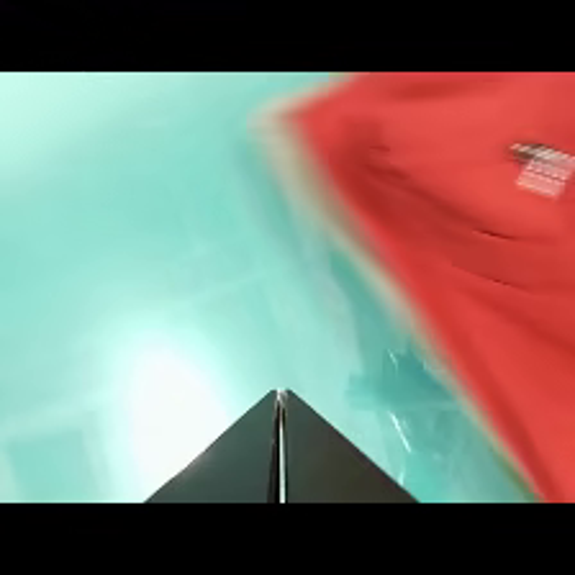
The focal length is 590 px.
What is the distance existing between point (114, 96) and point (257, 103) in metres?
0.113

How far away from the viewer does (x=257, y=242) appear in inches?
16.81

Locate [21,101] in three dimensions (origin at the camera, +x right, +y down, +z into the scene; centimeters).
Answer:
(-18.2, -17.4, 47.1)

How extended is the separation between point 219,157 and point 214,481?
360mm

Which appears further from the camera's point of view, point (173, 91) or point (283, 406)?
point (173, 91)

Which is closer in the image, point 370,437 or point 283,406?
point 283,406

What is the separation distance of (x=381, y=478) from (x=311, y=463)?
0.015m

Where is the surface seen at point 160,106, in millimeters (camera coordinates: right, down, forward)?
(-68, -162, 448)

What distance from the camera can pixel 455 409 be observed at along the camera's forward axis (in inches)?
15.46

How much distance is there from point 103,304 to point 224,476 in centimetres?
36.0

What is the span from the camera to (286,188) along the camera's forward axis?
16.80 inches

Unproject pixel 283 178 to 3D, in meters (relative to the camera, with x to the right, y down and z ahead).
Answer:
(0.025, -0.103, 0.428)

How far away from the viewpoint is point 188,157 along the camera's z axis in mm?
442

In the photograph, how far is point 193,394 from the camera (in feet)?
1.412

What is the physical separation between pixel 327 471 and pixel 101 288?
366 mm

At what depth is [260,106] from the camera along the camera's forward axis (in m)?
0.436

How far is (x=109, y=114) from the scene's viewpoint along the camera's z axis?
456 mm

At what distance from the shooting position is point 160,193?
0.446 meters

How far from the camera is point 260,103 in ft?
1.431

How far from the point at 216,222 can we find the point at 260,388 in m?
0.127
